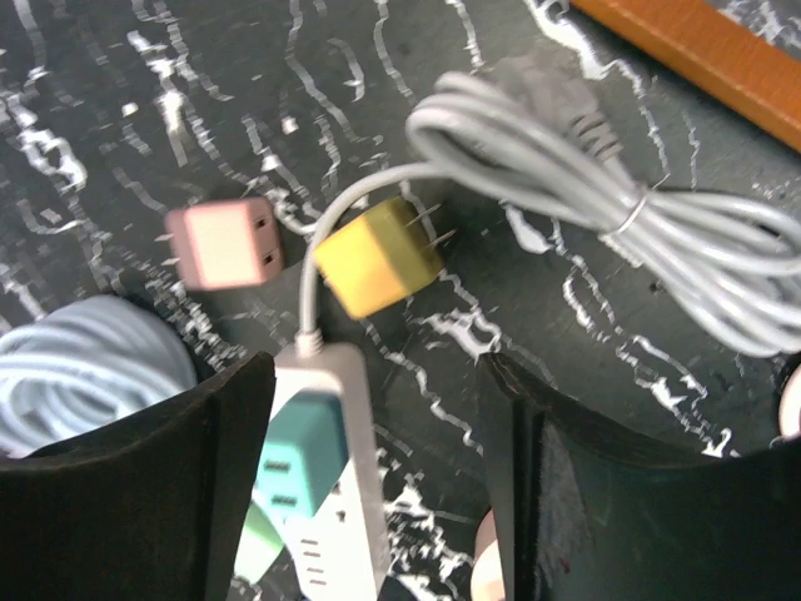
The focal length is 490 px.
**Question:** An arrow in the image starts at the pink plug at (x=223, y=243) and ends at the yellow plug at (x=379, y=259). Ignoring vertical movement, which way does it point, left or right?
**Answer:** right

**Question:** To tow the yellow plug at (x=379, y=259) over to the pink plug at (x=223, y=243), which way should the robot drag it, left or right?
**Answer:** left

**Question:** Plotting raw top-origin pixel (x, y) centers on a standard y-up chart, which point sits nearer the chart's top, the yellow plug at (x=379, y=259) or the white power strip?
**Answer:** the white power strip

